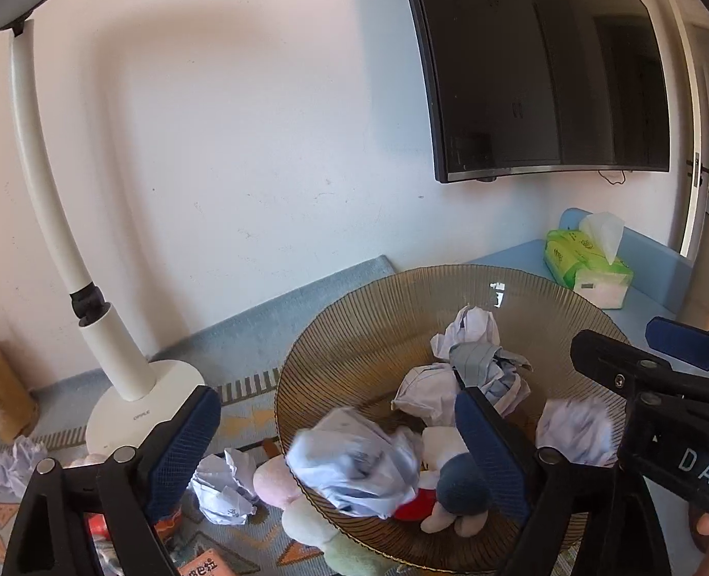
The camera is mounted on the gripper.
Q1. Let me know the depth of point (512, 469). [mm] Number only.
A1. 63

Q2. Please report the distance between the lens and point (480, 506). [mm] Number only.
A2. 136

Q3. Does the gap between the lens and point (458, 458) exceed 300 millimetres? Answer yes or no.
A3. No

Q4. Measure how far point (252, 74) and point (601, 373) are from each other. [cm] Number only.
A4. 36

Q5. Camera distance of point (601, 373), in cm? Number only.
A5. 9

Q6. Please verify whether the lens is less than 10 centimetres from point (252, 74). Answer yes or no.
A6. No

